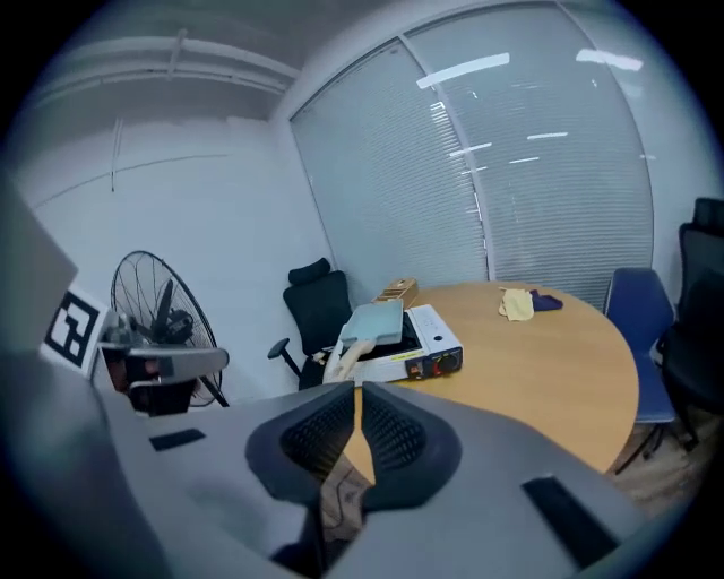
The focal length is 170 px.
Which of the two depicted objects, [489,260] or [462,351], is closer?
[462,351]

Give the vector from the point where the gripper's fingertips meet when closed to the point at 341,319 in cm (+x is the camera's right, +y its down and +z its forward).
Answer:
(-14.8, 14.3, 112.3)

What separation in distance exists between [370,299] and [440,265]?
0.564 m

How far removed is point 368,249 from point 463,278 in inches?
23.91

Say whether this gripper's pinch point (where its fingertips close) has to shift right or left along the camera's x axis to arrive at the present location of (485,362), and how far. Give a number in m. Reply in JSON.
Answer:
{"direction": "right", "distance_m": 0.298}

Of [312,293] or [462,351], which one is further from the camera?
[312,293]

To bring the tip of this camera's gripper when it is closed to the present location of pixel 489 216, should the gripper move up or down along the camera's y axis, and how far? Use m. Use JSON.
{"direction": "up", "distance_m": 0.415}

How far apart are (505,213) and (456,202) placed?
9.38 inches

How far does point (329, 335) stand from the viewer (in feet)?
4.045

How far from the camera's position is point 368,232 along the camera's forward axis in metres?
1.052

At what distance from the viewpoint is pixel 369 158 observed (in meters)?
0.839

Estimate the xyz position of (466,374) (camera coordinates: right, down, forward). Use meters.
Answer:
(0.235, 0.186, 0.329)

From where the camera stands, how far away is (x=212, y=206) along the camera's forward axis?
77.8cm

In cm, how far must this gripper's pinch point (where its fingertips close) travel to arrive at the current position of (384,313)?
38.7

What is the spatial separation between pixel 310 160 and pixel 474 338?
143.2 cm

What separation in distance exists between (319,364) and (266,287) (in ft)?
2.074

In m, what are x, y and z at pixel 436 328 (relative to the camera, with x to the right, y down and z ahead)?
(0.186, 0.091, 0.406)

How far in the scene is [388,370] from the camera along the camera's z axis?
0.368 metres

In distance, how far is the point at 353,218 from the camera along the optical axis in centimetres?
106.5

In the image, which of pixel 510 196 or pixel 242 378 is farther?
pixel 242 378

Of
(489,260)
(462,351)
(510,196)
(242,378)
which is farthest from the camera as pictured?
(242,378)

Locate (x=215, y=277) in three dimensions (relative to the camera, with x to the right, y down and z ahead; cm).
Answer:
(-86.3, -8.9, 82.2)

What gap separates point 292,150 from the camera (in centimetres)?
112.0

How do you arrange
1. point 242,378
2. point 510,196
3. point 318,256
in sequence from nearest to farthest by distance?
point 510,196, point 242,378, point 318,256

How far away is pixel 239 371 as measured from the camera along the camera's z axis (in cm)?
90.2

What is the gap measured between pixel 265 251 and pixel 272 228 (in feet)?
0.580

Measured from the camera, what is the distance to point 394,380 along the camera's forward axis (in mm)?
381
